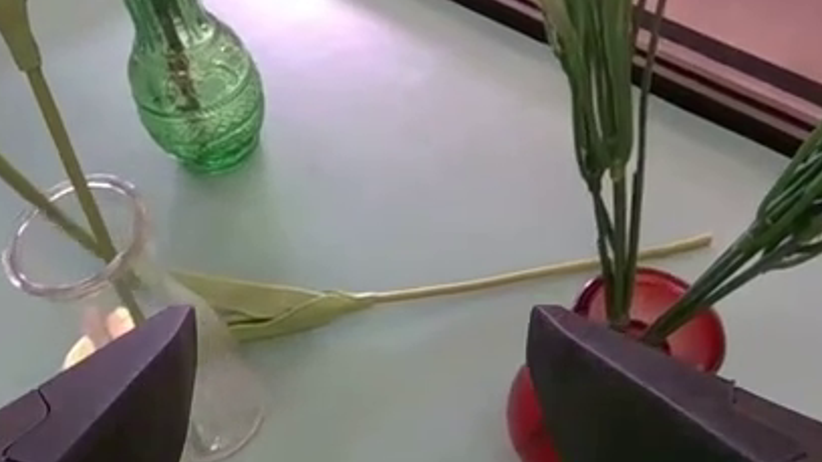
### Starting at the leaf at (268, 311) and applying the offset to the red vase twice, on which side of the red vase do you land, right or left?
right

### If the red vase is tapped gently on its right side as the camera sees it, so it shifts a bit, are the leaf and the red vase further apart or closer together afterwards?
closer together

